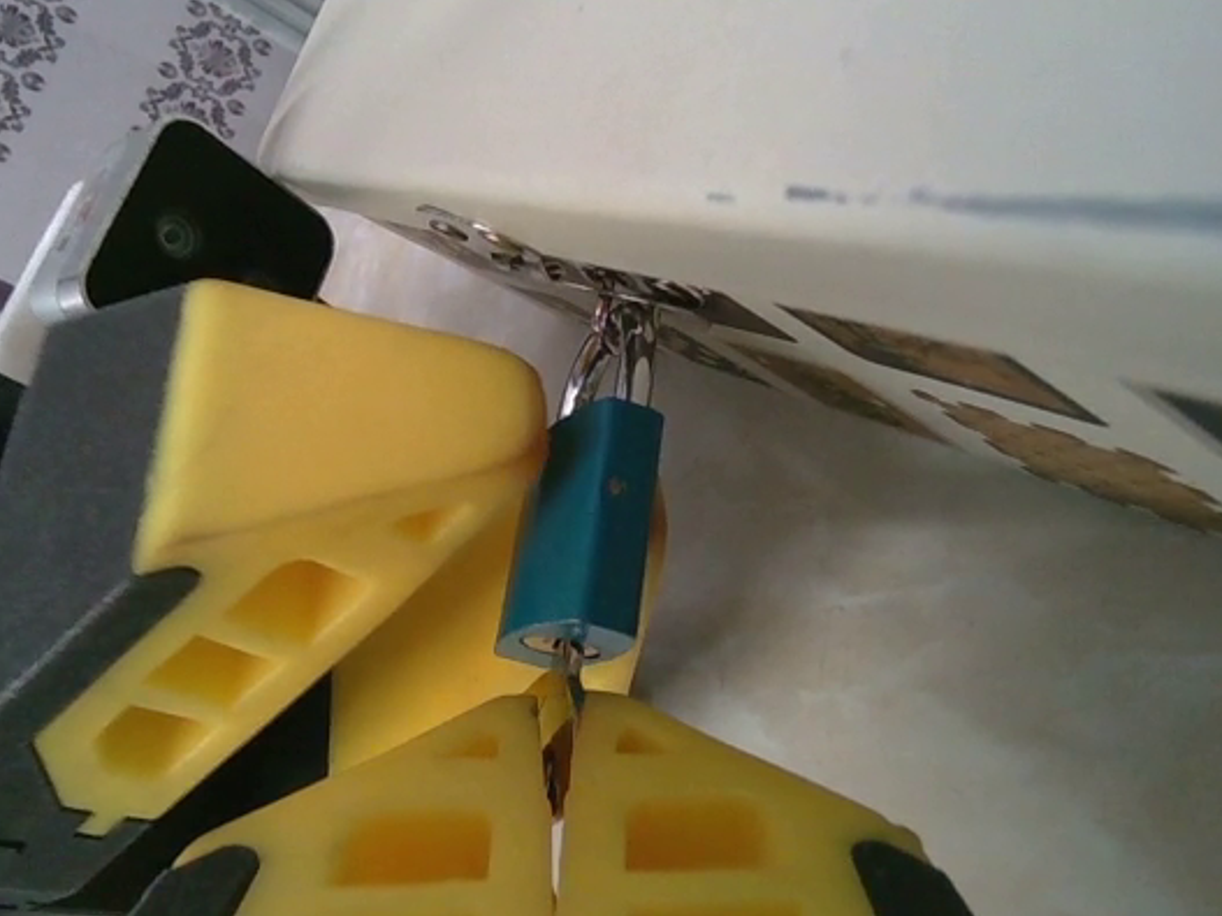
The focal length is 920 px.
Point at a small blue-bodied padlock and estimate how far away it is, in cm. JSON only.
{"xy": [576, 583], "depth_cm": 9.0}
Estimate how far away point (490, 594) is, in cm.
11.8
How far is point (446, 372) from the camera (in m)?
0.09
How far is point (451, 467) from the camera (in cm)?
8.6
